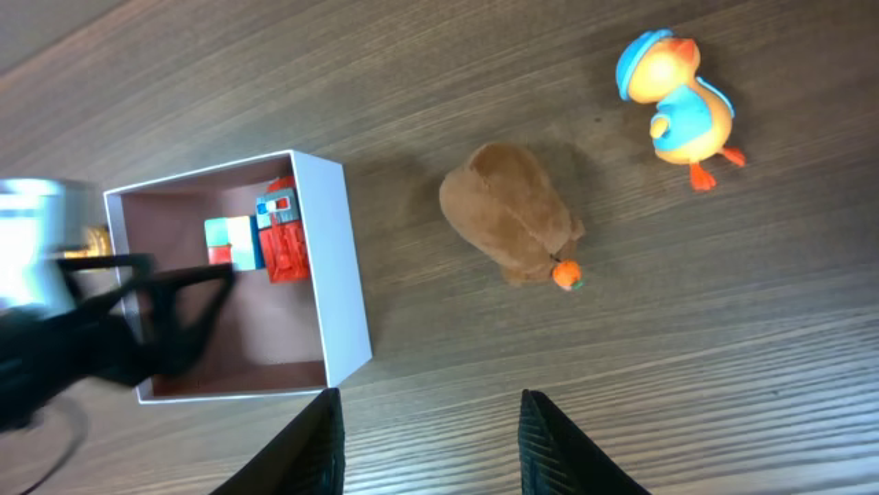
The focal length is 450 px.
**Question:** Tap the plush at (504, 211) on its side nearest the red toy at (279, 220). Does it scoot left or right as the camera sees it?
(A) left (B) right
**Answer:** B

**Question:** If I push the duck toy at (657, 80) from its right side, will it move toward the centre or away from the centre of the photo?
(A) toward the centre (B) away from the centre
**Answer:** A

**Question:** Starting at the middle of the photo, does the path to the red toy at (279, 220) head towards or away from the left border?
(A) away from (B) towards
**Answer:** B

**Question:** In image coordinates where y increases downward, which object has the bigger y value: the duck toy at (657, 80) or the red toy at (279, 220)?
(A) the duck toy (B) the red toy
**Answer:** B

**Question:** If objects were handed over in order from the top of the image to the bottom, which of the duck toy at (657, 80) or the plush at (504, 211) would be handed over last?
(A) the duck toy (B) the plush
**Answer:** B

**Question:** In the camera image, which way should you move to go from the duck toy at (657, 80) toward the plush at (504, 211), right or left?
(A) right (B) left
**Answer:** B

